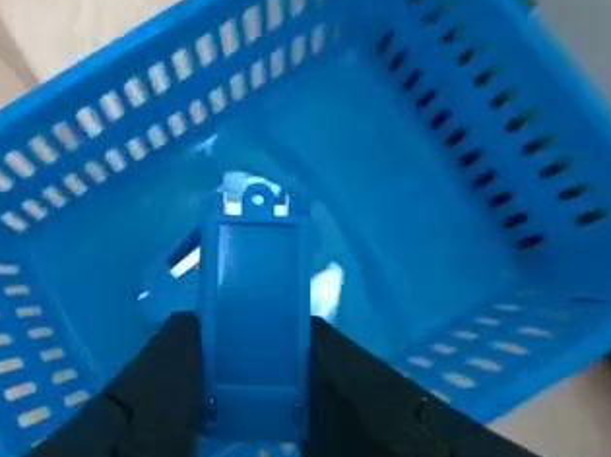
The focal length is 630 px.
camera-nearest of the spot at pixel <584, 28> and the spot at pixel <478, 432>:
the spot at pixel <478, 432>
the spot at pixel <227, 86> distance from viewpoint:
179 mm
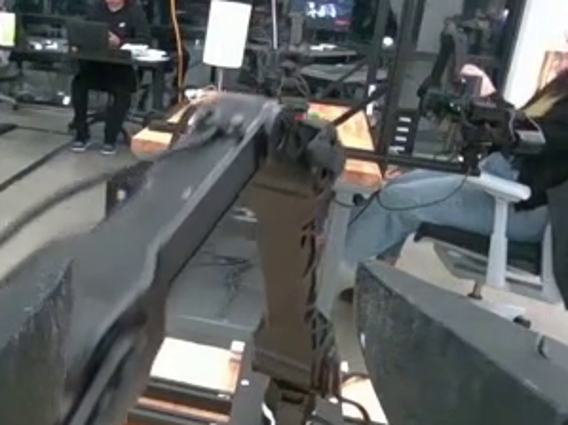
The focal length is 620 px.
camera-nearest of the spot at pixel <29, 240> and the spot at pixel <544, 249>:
the spot at pixel <544, 249>
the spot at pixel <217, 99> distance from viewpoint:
405 mm
